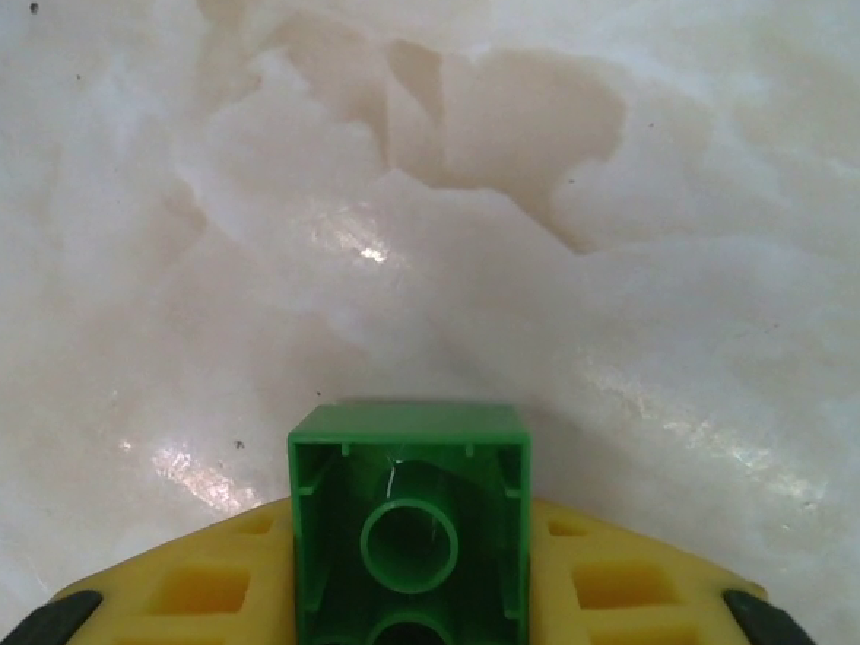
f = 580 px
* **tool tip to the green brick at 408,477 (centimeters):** 1.7
